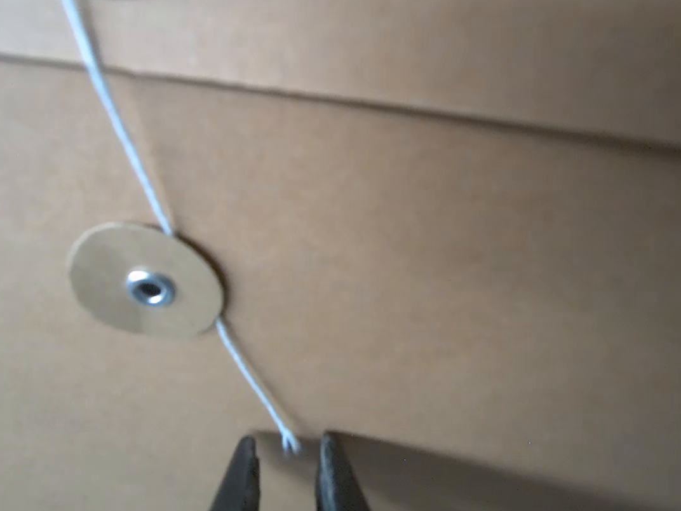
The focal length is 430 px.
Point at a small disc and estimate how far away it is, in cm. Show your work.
Location: (145, 285)
Edges: (69, 265), (223, 296)
Size in the image = √((223 − 69)² + (296 − 265)²) = 157 px
True size ≈ 2.9 cm
Depth = focal length × true size ÷ size in the image = 430 × 2.9 ÷ 157 = 7.9 cm
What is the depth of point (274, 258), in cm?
7.2
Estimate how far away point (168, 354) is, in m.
0.09
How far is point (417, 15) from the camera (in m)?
0.05
